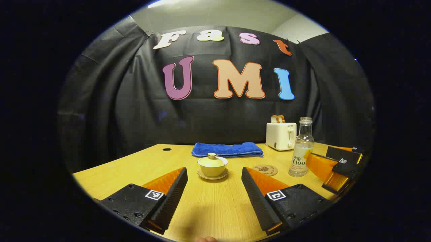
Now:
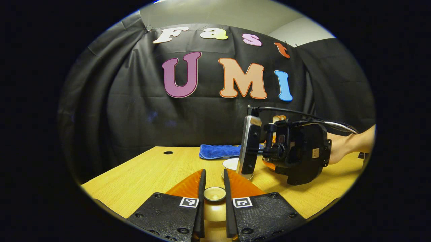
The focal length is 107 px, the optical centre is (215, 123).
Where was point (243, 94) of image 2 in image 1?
[239, 95]
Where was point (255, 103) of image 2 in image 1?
[252, 103]
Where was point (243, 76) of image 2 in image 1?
[238, 76]
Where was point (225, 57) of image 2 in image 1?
[219, 58]
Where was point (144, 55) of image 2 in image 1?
[146, 61]
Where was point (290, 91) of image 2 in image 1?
[292, 90]
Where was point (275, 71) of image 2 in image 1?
[274, 69]
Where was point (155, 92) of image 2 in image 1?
[157, 95]
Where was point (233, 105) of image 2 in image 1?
[229, 106]
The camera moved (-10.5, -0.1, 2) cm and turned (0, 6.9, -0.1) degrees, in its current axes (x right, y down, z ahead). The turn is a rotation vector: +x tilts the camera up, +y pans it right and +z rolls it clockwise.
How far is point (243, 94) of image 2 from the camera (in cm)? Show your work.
Same point in image 1: (239, 95)
Lens distortion: too large to triangulate
Depth ≈ 64.4 cm
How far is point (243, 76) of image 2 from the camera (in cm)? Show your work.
Same point in image 1: (238, 76)
Lens distortion: too large to triangulate
Depth ≈ 63.5 cm
